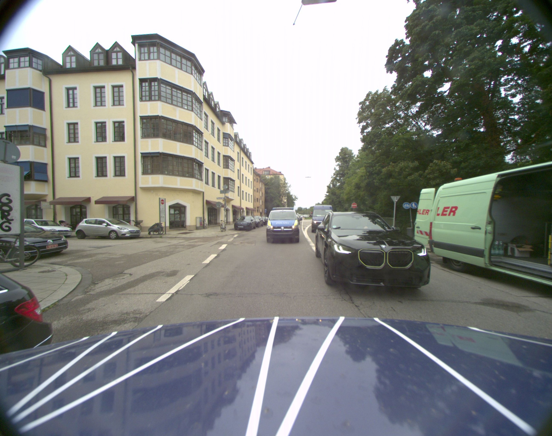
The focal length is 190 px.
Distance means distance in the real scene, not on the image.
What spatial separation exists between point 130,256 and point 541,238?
13.1 m

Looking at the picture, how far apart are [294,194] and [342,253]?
7691cm

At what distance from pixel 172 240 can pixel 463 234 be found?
15.3 meters

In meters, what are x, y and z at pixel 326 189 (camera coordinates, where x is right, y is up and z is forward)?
(20.41, 12.51, 79.62)

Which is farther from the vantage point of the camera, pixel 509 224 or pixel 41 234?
pixel 41 234

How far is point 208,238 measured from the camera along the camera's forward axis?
14762 mm

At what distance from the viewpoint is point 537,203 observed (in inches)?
198

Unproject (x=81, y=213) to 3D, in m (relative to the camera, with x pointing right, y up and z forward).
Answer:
(-18.53, 0.61, 18.34)

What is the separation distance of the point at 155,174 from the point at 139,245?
8.61 m

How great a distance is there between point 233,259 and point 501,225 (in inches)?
307

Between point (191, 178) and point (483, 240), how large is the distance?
19.7 metres

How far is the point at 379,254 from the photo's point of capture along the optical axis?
359 centimetres

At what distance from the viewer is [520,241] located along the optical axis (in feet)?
15.2

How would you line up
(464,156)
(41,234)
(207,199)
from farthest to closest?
1. (207,199)
2. (464,156)
3. (41,234)

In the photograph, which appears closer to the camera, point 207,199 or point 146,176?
point 146,176

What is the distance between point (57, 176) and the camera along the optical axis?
18.0 meters

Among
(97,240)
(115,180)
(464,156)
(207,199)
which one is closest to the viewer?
(97,240)

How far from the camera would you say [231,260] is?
7465 millimetres

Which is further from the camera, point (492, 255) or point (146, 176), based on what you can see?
point (146, 176)

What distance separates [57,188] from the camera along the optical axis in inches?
710

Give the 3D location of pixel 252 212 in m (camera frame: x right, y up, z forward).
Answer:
(-6.32, 2.01, 48.87)

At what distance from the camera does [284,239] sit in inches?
408

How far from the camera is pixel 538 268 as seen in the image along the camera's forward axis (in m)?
4.06
